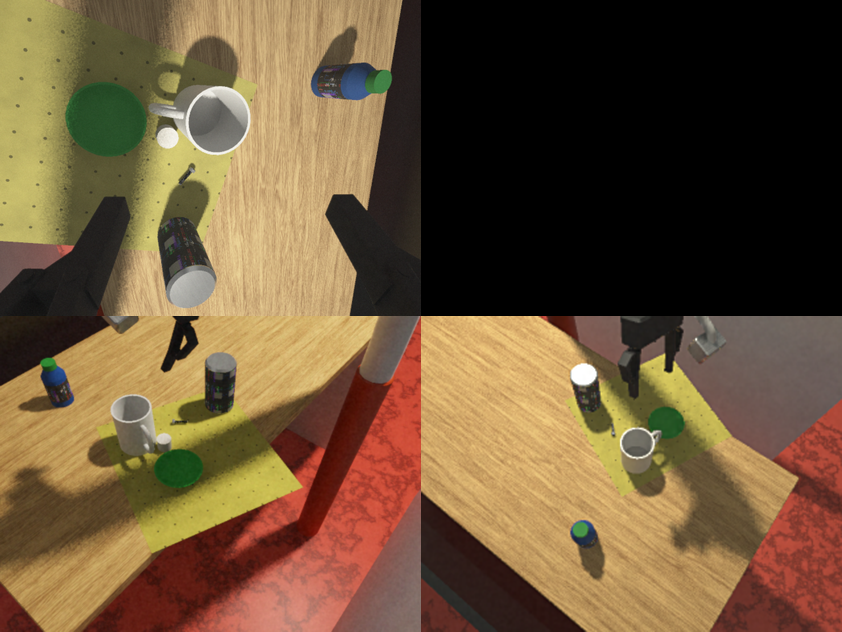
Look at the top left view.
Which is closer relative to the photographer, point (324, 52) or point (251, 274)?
point (324, 52)

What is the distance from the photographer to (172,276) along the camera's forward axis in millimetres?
283

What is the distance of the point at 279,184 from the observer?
440 mm

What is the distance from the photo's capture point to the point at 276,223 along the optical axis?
0.467 metres

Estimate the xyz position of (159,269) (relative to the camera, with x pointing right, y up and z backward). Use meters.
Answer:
(-0.091, -0.197, -0.415)

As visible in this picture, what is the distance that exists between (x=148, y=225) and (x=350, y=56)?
0.448 metres

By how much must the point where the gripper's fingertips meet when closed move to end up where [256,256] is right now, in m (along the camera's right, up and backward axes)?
(0.085, -0.178, -0.364)

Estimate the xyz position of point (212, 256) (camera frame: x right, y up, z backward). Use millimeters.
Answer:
(4, -188, -444)

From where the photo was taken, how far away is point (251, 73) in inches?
14.13

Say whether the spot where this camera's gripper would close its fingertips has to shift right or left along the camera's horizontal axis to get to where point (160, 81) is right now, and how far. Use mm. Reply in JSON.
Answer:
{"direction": "left", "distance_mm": 78}

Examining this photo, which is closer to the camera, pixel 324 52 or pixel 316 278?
pixel 324 52

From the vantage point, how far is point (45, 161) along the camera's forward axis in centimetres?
30.9

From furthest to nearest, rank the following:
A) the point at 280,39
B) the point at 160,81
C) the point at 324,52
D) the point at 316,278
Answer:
the point at 316,278 → the point at 324,52 → the point at 280,39 → the point at 160,81

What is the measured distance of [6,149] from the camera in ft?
0.958

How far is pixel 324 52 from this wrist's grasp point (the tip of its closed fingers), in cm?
38.1

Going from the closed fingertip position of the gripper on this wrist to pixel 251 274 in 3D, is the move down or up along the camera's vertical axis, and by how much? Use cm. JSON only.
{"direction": "down", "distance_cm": 22.1}

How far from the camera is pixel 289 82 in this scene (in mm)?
382

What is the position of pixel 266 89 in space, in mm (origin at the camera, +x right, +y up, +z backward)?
(89, 109, -374)

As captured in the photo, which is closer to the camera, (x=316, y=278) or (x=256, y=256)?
(x=256, y=256)

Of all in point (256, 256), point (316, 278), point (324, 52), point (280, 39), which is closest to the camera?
point (280, 39)

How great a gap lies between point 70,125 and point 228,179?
24.6 cm

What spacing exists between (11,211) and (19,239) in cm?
4.5

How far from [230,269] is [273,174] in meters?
0.211

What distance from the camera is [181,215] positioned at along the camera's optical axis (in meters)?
0.395

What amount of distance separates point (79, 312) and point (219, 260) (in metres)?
0.415

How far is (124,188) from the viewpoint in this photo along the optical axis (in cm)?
35.2

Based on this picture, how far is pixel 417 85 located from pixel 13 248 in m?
1.206
